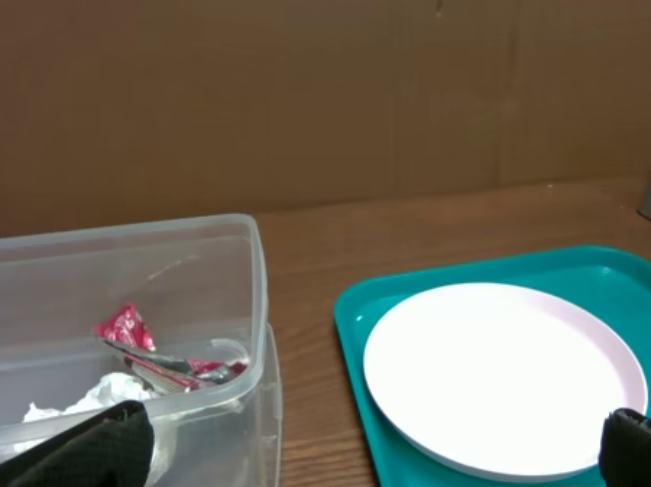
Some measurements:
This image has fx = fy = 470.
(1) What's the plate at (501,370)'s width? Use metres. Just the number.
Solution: 0.181
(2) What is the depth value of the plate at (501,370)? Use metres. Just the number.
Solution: 0.338
